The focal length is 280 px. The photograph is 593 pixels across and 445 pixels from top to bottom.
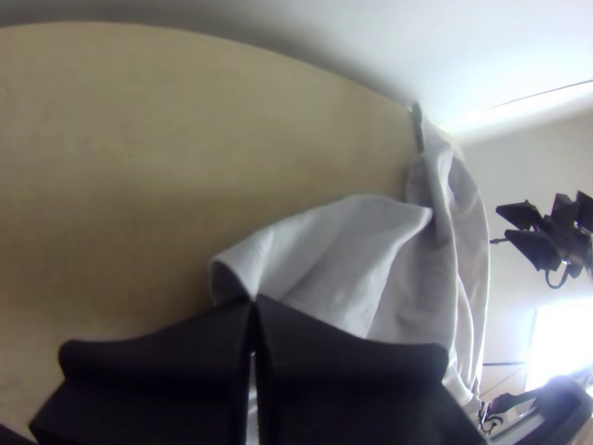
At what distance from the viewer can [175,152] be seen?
0.109m

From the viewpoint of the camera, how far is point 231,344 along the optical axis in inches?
2.20

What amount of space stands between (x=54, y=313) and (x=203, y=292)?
60mm

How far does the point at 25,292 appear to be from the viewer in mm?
59

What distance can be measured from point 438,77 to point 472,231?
34.4 cm

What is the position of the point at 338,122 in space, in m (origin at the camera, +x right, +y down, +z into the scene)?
(0.033, -0.075, 0.204)

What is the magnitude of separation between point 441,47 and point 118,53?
0.493 metres

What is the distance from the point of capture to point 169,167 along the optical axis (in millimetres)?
106

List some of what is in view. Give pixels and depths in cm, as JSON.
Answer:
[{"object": "shirt", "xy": [347, 263], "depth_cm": 14.9}]

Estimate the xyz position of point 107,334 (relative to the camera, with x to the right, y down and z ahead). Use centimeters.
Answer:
(-6.5, 4.0, 7.8)

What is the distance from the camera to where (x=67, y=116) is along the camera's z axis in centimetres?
7.6

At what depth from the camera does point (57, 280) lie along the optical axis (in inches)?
2.69

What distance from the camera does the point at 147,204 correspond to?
9.7cm

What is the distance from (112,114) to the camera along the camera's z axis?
0.090 m

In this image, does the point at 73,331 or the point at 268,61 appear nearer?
the point at 73,331

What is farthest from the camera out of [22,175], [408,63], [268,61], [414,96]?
[414,96]

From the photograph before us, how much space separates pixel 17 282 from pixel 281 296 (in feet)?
0.353
